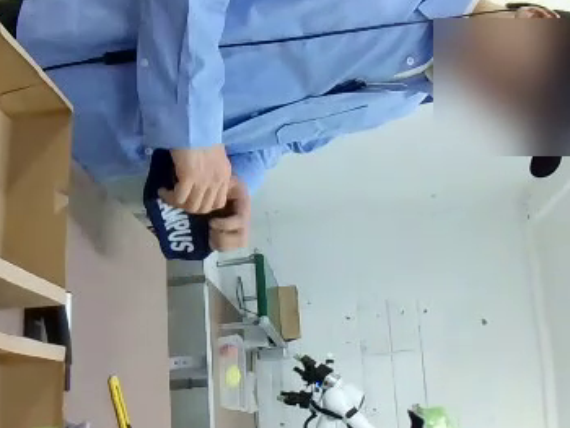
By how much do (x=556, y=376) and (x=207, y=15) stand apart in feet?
11.297

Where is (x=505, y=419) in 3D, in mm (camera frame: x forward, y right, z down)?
(3280, 1373, 1201)

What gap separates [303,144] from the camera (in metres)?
0.955

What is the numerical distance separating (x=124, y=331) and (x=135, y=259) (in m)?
0.152

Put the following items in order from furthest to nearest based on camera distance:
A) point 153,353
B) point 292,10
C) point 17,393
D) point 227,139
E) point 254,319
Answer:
point 254,319
point 153,353
point 227,139
point 292,10
point 17,393

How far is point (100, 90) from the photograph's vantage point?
777 mm

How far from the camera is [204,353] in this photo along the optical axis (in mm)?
2117

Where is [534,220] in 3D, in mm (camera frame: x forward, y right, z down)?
(3662, 1647, 10)

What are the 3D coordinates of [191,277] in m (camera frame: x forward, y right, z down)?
(2.359, -0.378, 0.256)

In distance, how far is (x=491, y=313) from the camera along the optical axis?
3528mm

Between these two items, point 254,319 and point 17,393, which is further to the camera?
point 254,319

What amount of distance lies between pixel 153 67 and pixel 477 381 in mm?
3248

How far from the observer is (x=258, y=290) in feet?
7.388

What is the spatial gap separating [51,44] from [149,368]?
0.626 metres

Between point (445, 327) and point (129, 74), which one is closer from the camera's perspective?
point (129, 74)

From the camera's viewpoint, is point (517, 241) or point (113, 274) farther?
point (517, 241)

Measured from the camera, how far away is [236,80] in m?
0.783

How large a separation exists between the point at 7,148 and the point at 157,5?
0.244 metres

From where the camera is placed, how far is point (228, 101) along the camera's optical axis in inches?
31.55

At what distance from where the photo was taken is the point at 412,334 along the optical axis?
3498 millimetres

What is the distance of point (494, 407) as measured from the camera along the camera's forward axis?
3.305 meters

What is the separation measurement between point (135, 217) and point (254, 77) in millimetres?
448

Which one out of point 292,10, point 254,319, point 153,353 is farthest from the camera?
point 254,319
